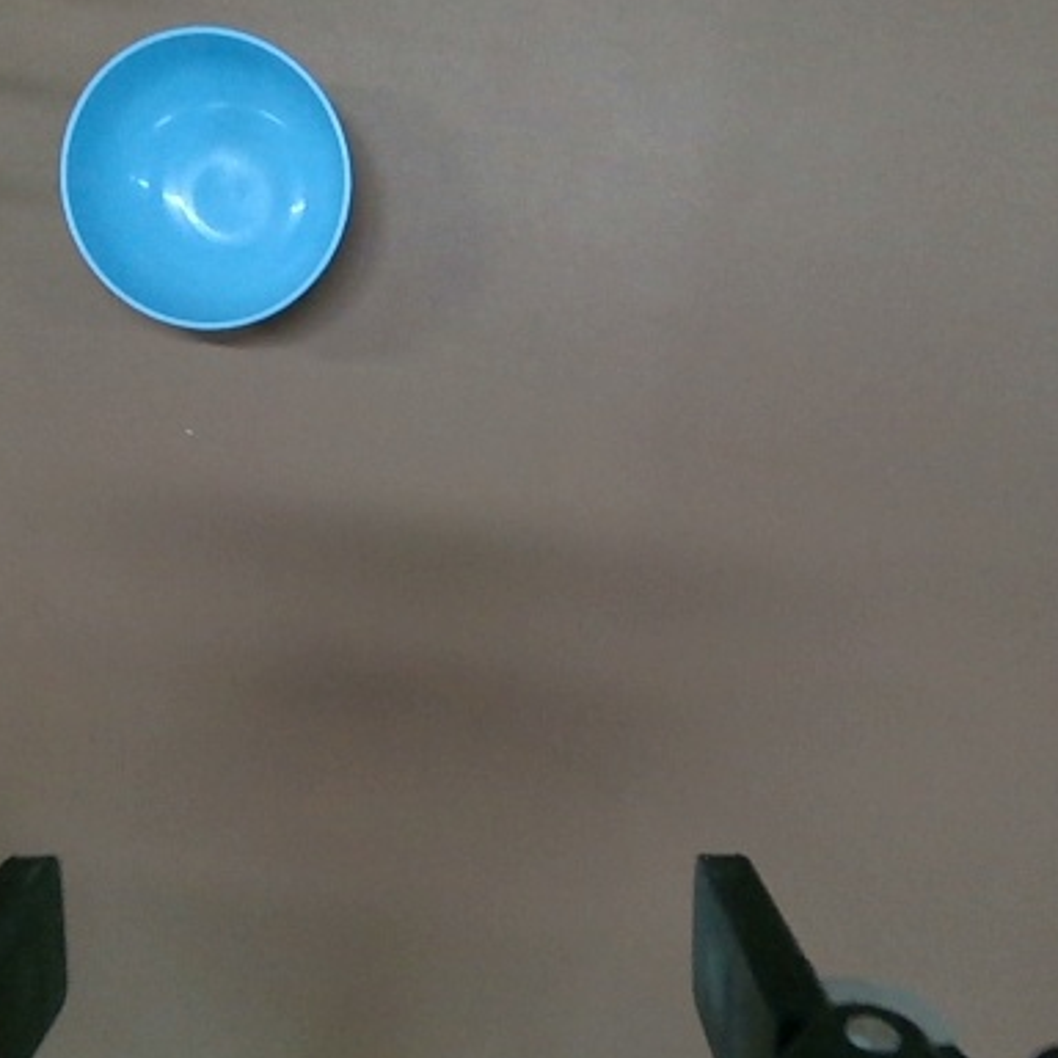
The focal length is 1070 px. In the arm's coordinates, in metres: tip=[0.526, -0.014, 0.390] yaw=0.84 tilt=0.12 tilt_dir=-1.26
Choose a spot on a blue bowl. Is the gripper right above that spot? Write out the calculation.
Blue bowl: at (205, 152)
Going straight down, the gripper lands at: (476, 448)
Offset right in the picture ≈ -0.131 m
Offset up in the picture ≈ 0.150 m
Picture right, in the arm's axes = (cos(yaw), sin(yaw)) = (cos(0.84), sin(0.84)) = (0.667, 0.745)
Picture up, in the arm's axes = (-sin(yaw), cos(yaw)) = (-0.745, 0.667)
Move = offset right × picture right + offset up × picture up = -0.131 × (0.667, 0.745) + 0.150 × (-0.745, 0.667) = (-0.199, 0.002) m
Goal = tip + move = (0.526, -0.014) + (-0.199, 0.002) = (0.327, -0.012) m
Distance to move = √((-0.199)² + 0.002²) = 0.199 m
Lined up (within 0.02 m)? 0.199 ≥ 0.02, so no
